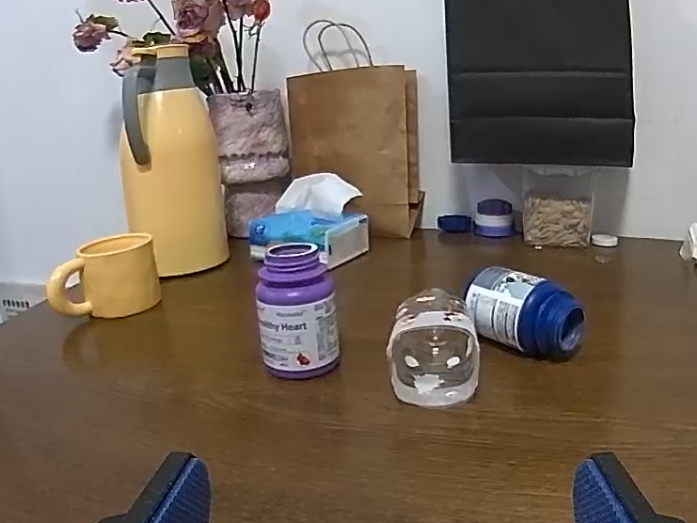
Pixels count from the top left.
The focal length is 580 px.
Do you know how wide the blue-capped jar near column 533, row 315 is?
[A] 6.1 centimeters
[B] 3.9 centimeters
A
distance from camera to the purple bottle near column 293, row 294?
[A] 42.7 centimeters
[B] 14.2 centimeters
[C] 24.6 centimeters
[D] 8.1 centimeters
A
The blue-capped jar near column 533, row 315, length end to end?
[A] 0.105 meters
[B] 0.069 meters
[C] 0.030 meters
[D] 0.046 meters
A
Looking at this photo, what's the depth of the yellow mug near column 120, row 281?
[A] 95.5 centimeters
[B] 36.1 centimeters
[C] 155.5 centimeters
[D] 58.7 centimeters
D
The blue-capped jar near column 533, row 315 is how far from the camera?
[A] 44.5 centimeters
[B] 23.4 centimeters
A
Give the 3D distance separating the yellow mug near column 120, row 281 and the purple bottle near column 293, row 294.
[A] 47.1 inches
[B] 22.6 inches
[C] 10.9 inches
C
